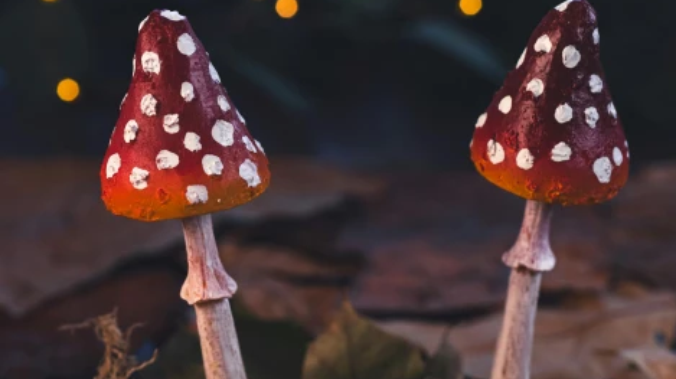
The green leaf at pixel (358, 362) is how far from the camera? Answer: about 38.7cm
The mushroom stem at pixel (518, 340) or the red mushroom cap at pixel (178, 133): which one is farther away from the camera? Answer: the mushroom stem
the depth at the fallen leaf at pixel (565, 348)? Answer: about 45.0cm
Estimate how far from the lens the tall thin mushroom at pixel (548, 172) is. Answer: about 33.7cm
